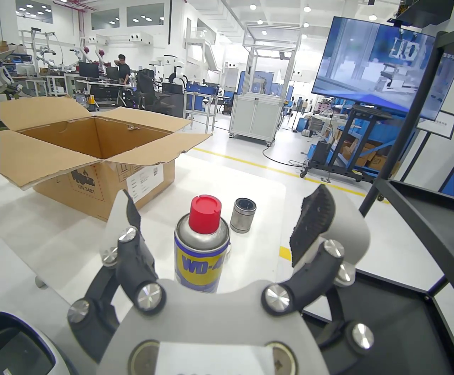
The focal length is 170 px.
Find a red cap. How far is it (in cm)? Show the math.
Pixel: (205, 207)
Edge pixels: (202, 234), (207, 195)
Size in pixels = √((207 - 202)² + (234 - 195)²) = 39 px
True size ≈ 4.2 cm
Distance = focal length · true size / size in pixels = 170 · 4.2 / 39 = 18.3 cm
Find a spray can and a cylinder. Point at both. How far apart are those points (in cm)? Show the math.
Spray can: pixel (202, 233), depth ≈ 18.0 cm
Cylinder: pixel (248, 208), depth ≈ 37.6 cm
Offset across the image ≈ 7.9 cm
Depth offset = 37.6 - 18.0 = 19.6 cm
Distance = √(offset across the image² + depth offset²) = √(7.9² + 19.6²) = 21.1 cm
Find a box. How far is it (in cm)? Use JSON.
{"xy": [76, 155], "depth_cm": 28.0}
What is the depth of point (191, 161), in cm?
70.9
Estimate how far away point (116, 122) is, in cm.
52.4
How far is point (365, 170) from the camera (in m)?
2.549
